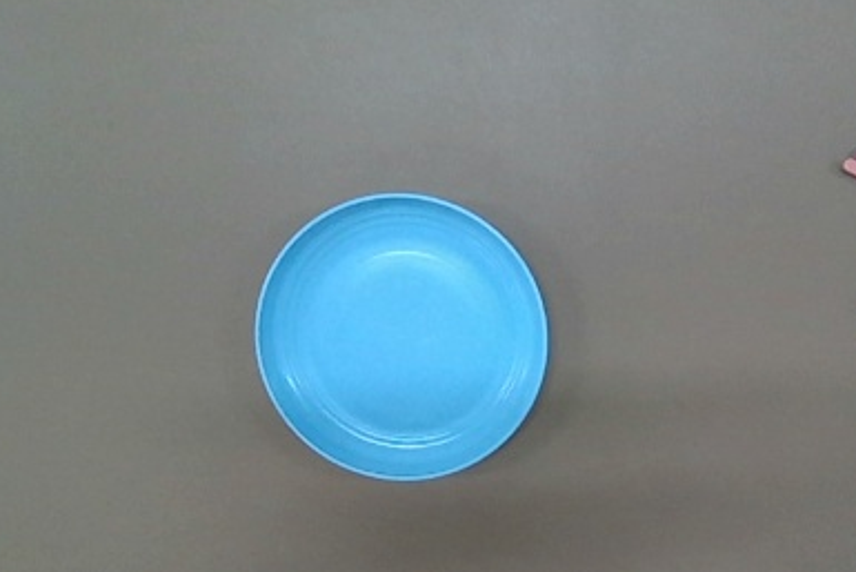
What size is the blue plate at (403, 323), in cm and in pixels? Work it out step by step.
Actual size ≈ 19.7 cm
Edge pixels: (256, 337), (545, 337)
Size in the image = 545 - 256 = 289 px
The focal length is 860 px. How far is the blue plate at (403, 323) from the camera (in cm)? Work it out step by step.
Distance from the camera = focal length × actual size / size in the image = 860 × 19.7 / 289 = 58.6 cm
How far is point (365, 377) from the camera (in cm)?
61.0
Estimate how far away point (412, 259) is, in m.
0.593
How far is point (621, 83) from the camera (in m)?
0.577
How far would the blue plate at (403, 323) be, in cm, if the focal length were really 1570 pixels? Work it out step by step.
Distance from the camera = focal length × actual size / size in the image = 1570 × 19.7 / 289 = 107.0 cm
